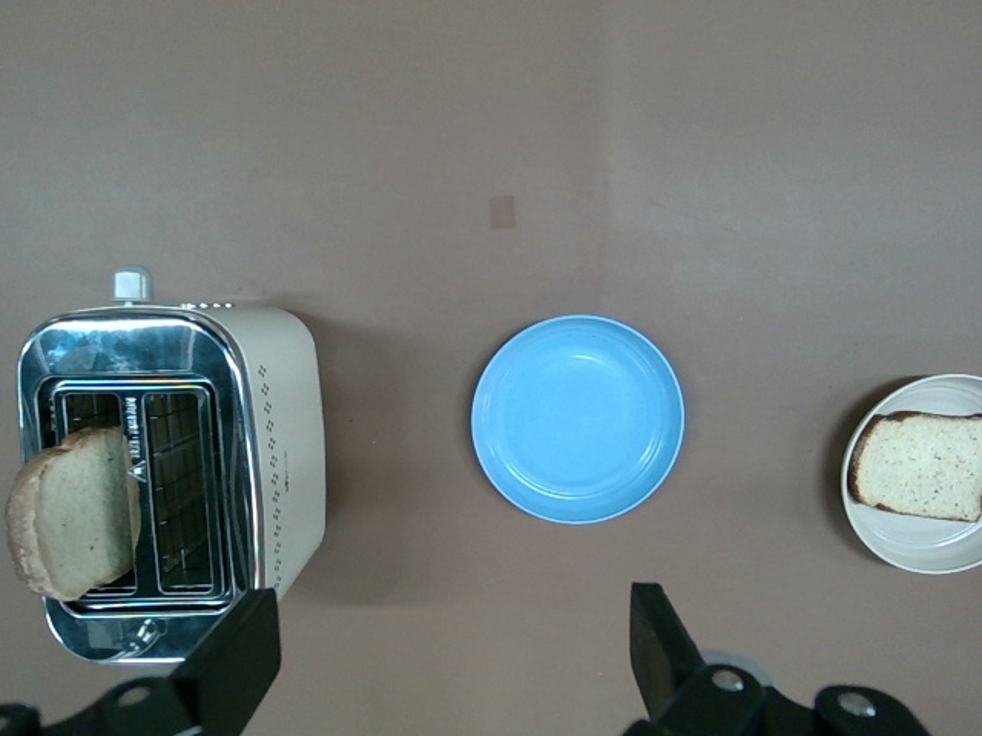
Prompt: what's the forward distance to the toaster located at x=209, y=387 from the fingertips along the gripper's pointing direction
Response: Around 8.8 in forward.

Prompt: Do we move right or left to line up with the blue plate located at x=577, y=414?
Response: Right!

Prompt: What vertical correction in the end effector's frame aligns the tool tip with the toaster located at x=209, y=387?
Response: Go 1.4 in up.

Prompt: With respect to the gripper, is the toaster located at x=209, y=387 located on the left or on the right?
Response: Left, judging by the image.

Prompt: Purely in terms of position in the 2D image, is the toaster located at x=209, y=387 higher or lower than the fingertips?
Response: In the 2D image, the toaster located at x=209, y=387 appears higher than the fingertips.

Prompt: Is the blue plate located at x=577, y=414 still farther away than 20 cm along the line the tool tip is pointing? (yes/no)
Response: yes

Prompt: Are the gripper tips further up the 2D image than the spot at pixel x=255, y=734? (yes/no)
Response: Yes.

